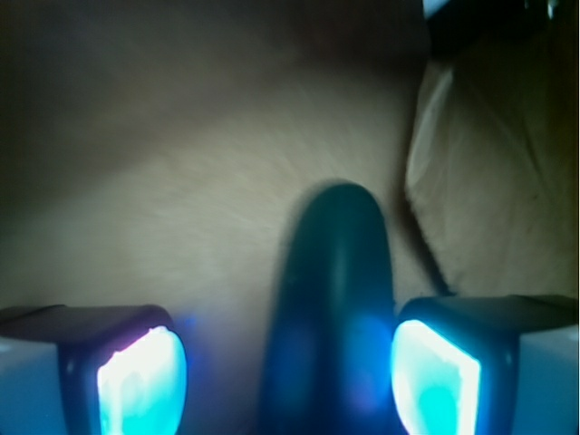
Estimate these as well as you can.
[request] Estimate how far from the lens the spot at (x=410, y=255) is.
A: 5.5 centimeters
B: 12.8 centimeters
C: 8.4 centimeters
D: 3.6 centimeters
[reply] C: 8.4 centimeters
[request] I'd like the distance from the camera to the spot at (x=515, y=83).
A: 8.5 centimeters
B: 17.0 centimeters
[reply] A: 8.5 centimeters
[request] What's the as-the-crow-flies distance from the spot at (x=410, y=255) to the spot at (x=26, y=250)?
A: 10.3 centimeters
B: 3.9 centimeters
C: 6.3 centimeters
[reply] A: 10.3 centimeters
[request] Estimate, in the real 3D scene, the distance from the spot at (x=420, y=143) to the spot at (x=216, y=283).
A: 3.3 centimeters
B: 15.2 centimeters
C: 7.1 centimeters
[reply] C: 7.1 centimeters
[request] In this picture, how far from the camera is the spot at (x=216, y=283)?
A: 44.3 centimeters
B: 13.6 centimeters
C: 7.5 centimeters
D: 24.5 centimeters
[reply] C: 7.5 centimeters
